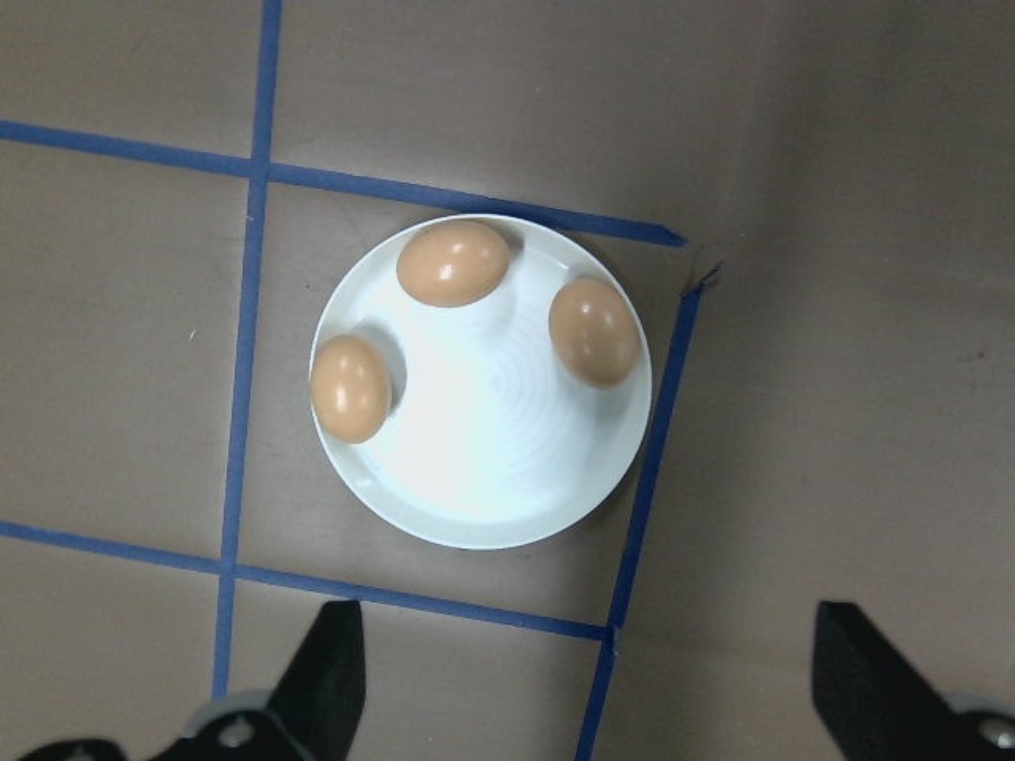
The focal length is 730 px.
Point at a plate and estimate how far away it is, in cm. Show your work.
Position in the image: (490, 462)
Edges: (461, 216), (503, 547)
Apparent size = sqrt((503 - 461)^2 + (547 - 216)^2) = 334 px
True size ≈ 18.5 cm
Depth = focal length * true size / apparent size = 730 * 18.5 / 334 = 40.4 cm
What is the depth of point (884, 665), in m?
0.114
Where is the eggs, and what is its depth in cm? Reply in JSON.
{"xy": [454, 262], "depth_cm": 35.8}
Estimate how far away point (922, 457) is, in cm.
40.3
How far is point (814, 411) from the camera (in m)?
0.400
